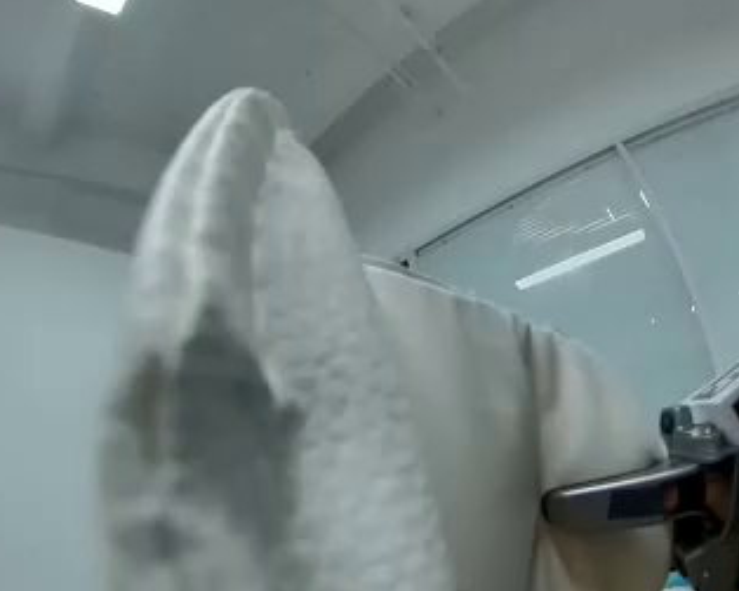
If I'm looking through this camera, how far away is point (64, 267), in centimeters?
155.5 centimeters
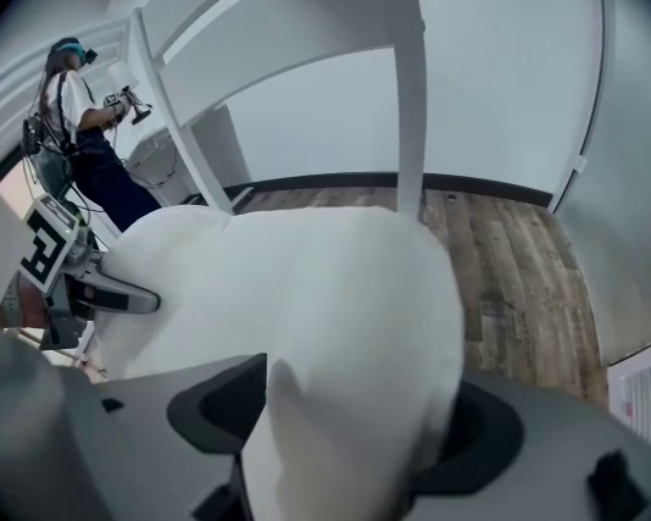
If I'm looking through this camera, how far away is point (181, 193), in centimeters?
179.5 centimeters
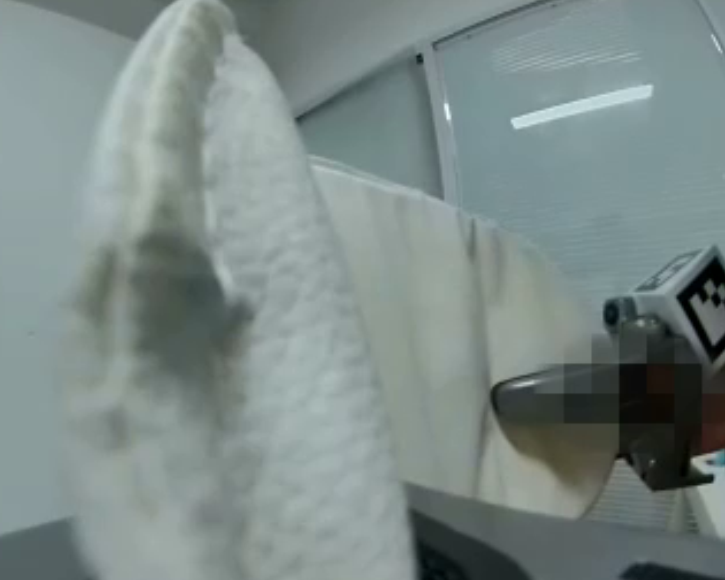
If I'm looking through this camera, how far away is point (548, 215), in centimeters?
117.9 centimeters
